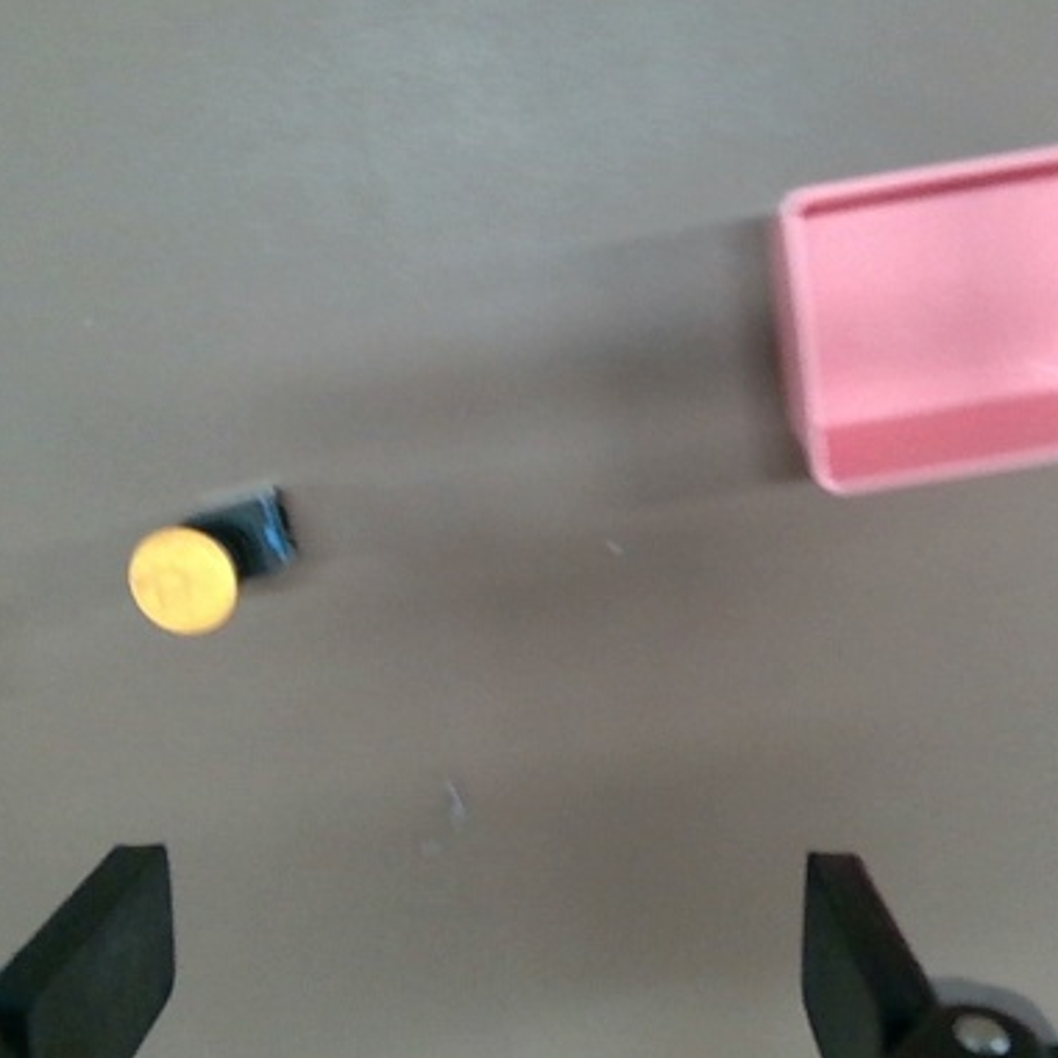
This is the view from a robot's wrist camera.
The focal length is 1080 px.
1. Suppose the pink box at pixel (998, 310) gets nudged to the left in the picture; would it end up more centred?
Yes.
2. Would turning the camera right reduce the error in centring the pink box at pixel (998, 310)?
Yes.
